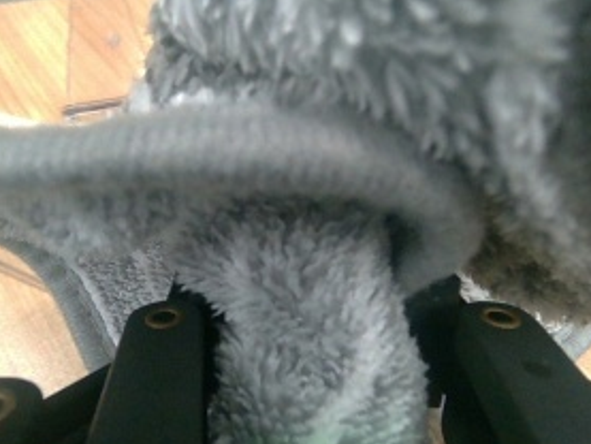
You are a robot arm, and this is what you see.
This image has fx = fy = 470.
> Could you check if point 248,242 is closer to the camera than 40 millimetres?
no
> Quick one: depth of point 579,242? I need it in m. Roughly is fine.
0.07 metres
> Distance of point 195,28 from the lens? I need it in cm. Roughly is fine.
7 centimetres
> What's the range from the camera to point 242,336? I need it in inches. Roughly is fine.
3 inches
